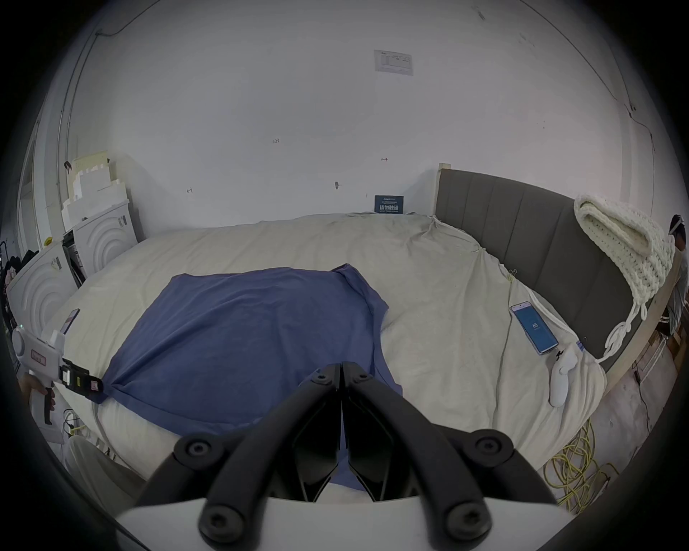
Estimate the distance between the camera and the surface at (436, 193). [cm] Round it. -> Approximately 105 centimetres
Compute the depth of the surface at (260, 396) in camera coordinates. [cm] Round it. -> Approximately 26 centimetres
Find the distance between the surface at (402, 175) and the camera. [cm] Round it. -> Approximately 107 centimetres
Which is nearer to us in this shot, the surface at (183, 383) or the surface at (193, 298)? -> The surface at (183, 383)
